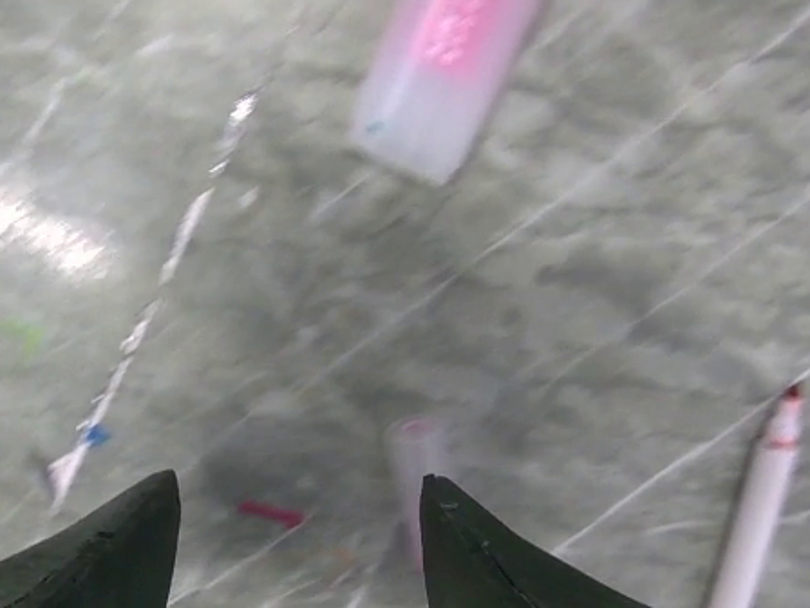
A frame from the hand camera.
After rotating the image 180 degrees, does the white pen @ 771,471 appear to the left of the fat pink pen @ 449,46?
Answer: yes
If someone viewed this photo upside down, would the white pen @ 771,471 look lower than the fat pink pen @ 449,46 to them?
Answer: no
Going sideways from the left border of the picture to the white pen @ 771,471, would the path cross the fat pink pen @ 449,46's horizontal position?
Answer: yes
